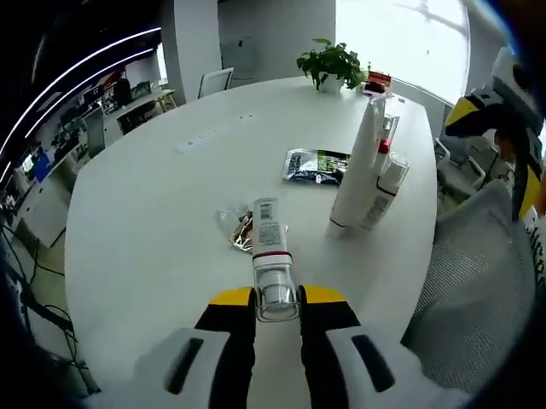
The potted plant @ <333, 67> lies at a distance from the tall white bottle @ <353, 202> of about 0.885 m.
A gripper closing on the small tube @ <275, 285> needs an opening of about 0.027 m.
